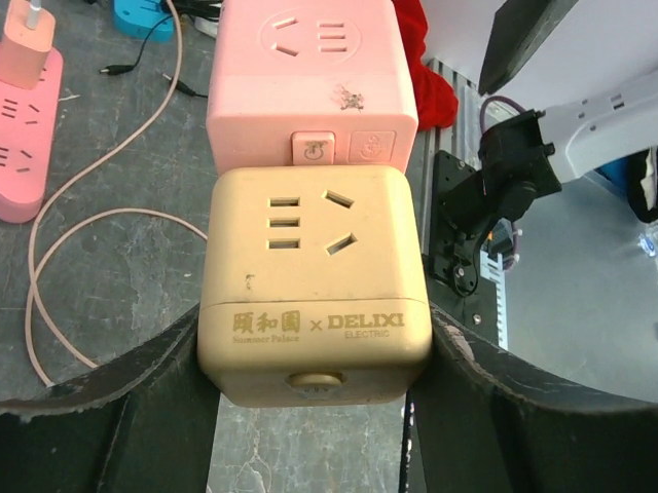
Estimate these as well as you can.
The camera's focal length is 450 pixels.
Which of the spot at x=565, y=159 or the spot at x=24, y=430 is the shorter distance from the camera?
The spot at x=24, y=430
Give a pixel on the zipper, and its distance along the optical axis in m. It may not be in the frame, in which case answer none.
none
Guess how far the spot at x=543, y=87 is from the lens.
0.734 m
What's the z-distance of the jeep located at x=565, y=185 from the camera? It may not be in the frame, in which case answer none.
none
